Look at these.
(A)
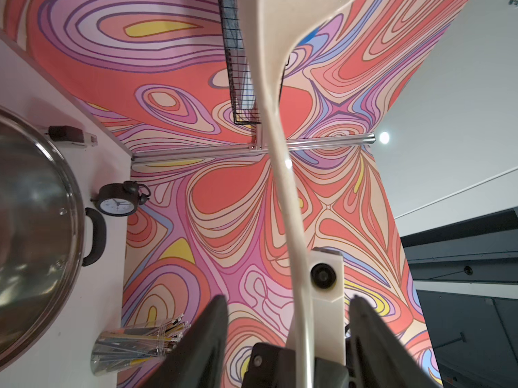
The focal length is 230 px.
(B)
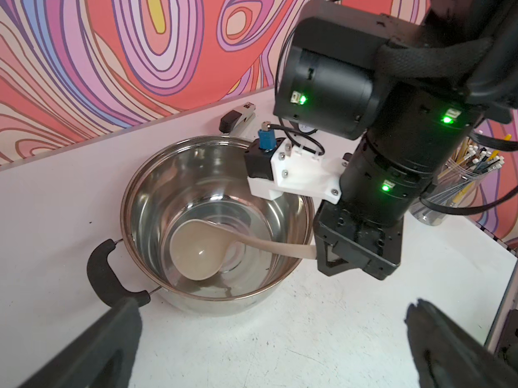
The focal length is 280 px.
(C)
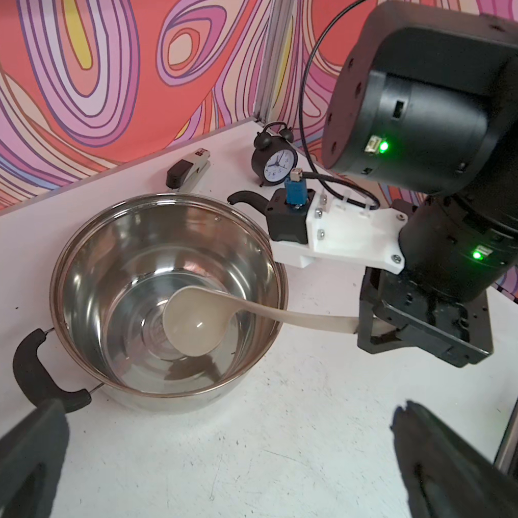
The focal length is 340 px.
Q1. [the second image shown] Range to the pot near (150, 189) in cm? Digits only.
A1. 40.9

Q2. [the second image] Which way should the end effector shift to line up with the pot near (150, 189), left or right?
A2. left

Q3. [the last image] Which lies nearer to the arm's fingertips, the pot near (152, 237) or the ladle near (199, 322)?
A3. ladle

